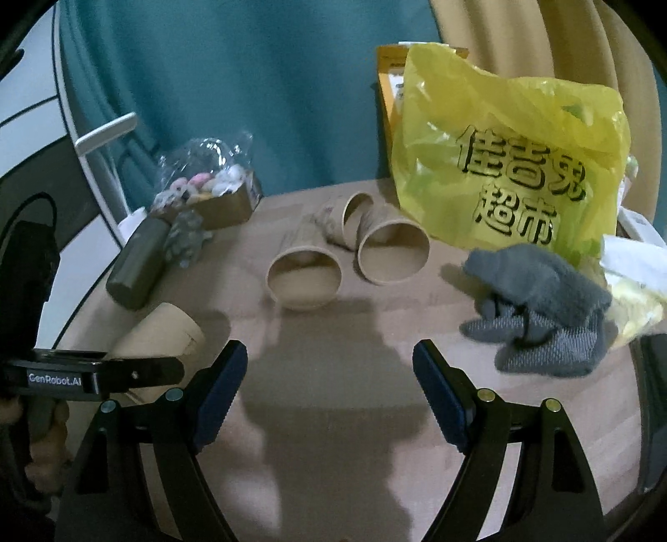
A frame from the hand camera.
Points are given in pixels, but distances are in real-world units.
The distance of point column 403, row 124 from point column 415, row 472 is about 356 millimetres.
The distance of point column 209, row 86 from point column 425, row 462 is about 650 millimetres.
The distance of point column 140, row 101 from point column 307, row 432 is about 706 millimetres.
